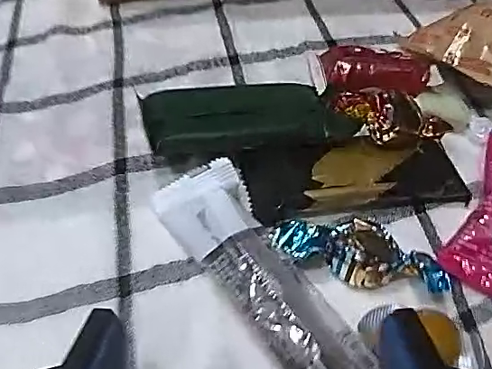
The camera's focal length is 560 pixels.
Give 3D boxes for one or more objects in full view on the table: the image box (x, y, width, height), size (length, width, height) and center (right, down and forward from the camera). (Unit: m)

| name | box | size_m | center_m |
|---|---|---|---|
| blue wrapped candy | [270, 218, 182, 76] | [0.064, 0.017, 0.016] | [0.040, 0.026, 0.192] |

